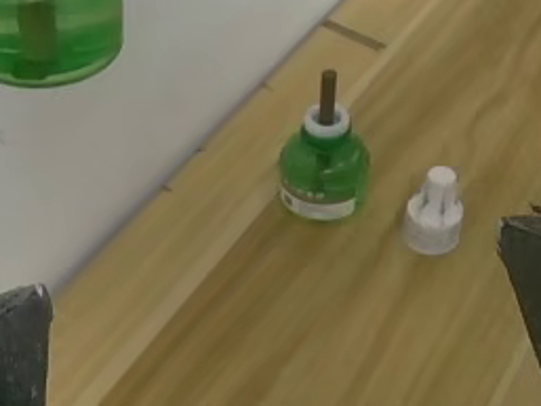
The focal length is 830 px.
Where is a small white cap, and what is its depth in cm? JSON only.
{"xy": [436, 209], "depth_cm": 40.8}
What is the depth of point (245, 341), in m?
0.391
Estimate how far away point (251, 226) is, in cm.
43.6
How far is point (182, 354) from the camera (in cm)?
38.8
